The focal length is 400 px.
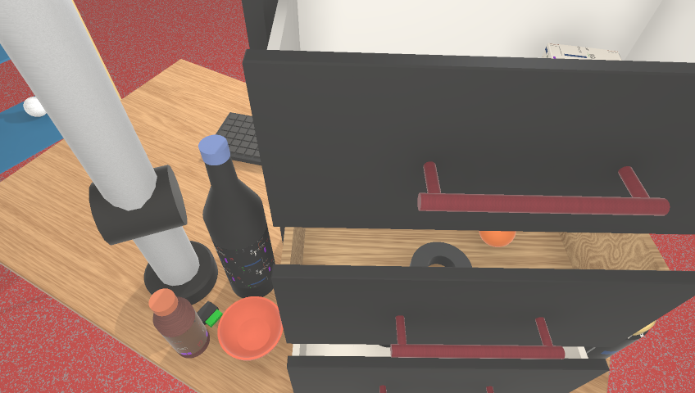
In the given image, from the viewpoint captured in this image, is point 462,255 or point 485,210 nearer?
point 485,210

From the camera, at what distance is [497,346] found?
0.35 metres

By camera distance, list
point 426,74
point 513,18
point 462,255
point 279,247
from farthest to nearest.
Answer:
point 279,247
point 462,255
point 513,18
point 426,74

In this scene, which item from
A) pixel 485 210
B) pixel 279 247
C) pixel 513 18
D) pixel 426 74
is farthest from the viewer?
pixel 279 247

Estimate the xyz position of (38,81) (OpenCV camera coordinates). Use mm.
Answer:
(-258, -96, 336)

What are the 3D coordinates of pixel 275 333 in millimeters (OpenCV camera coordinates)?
(-106, 203, 593)

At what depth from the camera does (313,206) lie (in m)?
0.29

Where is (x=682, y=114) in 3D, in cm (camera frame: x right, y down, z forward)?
(18.9, -4.7, 22.7)

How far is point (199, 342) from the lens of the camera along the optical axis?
1.838 ft

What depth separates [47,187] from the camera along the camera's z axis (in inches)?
30.21

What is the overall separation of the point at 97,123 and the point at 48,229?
457 millimetres

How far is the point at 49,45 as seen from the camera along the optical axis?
31.7cm

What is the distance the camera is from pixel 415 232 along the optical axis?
0.51 m

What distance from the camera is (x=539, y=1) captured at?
0.36 metres

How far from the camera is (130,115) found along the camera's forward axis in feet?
2.97

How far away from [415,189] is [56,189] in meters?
0.77

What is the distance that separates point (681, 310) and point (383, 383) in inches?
70.00

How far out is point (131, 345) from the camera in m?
0.59

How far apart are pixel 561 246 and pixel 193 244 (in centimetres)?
54.4

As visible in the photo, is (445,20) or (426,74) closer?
(426,74)

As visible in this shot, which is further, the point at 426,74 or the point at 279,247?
the point at 279,247

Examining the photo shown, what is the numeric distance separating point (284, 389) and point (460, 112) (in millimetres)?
480

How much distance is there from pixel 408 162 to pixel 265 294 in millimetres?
453
